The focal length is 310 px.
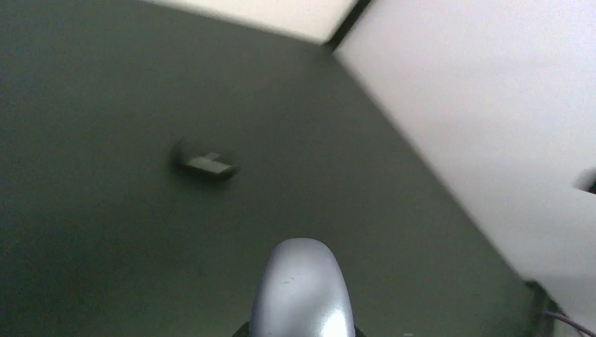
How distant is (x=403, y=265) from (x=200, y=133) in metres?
0.313

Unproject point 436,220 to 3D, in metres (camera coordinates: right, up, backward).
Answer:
(0.242, -0.088, -0.541)

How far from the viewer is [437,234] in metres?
0.513

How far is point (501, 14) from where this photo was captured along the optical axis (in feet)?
1.871

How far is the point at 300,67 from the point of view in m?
0.620

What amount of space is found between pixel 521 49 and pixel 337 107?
13.83 inches

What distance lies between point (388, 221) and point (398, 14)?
20.03 inches

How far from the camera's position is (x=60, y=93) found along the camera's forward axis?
11.27 inches

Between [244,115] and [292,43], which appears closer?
[244,115]

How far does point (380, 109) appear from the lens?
0.722 meters

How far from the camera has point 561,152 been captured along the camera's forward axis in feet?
1.773

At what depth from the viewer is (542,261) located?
583 mm

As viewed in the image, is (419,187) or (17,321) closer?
(17,321)

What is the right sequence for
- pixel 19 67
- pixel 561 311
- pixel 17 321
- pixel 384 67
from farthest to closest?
pixel 384 67 > pixel 561 311 > pixel 19 67 > pixel 17 321

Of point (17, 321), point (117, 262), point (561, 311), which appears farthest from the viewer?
point (561, 311)

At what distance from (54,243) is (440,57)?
71.0 cm

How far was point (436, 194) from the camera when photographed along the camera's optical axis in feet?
1.988

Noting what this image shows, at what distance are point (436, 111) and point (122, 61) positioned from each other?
0.599 metres

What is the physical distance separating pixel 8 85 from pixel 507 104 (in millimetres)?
728

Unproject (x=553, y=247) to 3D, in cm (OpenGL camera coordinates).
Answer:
(47.5, -14.4, -56.8)

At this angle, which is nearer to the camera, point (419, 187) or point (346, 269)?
point (346, 269)

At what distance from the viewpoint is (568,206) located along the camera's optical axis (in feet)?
1.787

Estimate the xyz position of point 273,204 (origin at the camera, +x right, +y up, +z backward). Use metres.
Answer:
(-0.031, -0.038, -0.349)
